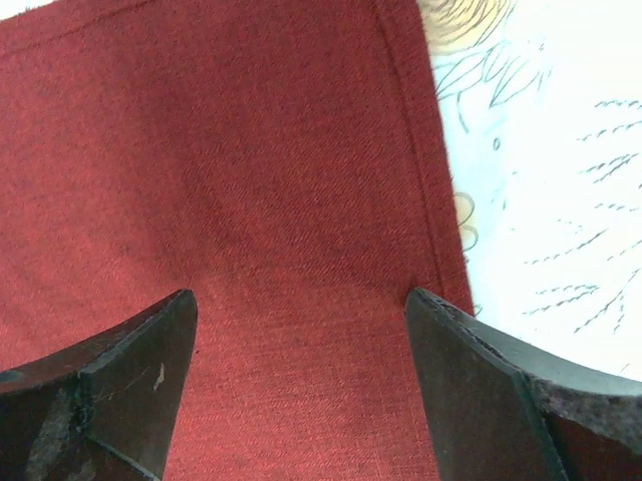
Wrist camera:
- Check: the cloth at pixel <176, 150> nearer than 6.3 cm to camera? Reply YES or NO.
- NO
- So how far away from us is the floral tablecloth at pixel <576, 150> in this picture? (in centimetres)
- Approx. 13 cm
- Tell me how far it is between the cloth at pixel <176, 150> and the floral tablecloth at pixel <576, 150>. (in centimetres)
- Approx. 12 cm
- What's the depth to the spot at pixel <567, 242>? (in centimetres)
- Approx. 14 cm
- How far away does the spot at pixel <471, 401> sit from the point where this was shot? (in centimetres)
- Approx. 9 cm
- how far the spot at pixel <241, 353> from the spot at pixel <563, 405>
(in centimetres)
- Approx. 13 cm
